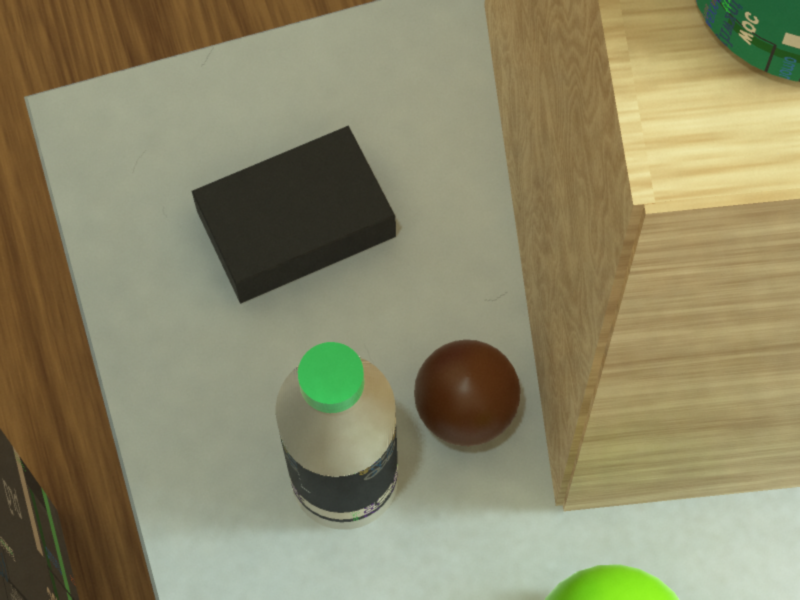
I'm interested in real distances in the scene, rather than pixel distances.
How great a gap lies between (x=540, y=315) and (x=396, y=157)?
15.5 centimetres

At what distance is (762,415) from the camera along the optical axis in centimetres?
82.5

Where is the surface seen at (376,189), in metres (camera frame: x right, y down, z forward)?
(-0.013, -0.062, 0.987)

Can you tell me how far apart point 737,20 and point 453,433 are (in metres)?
0.372

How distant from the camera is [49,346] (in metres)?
1.838

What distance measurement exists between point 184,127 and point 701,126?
484 mm

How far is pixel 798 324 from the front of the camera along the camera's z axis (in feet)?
2.353

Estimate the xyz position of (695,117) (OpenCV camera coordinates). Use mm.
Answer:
(103, -64, 616)

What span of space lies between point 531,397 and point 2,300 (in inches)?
40.01

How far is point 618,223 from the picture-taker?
25.14 inches

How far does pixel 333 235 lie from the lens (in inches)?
38.46

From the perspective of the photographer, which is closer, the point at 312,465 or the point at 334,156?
the point at 312,465

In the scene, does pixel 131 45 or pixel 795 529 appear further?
pixel 131 45

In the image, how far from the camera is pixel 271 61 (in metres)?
1.053

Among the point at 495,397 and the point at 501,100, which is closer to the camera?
the point at 495,397

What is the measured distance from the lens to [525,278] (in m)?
0.986

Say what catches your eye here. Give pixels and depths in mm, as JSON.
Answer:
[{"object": "bottle", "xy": [339, 437], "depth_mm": 824}, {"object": "box", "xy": [294, 214], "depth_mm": 982}]

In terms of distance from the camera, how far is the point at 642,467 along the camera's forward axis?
34.80 inches
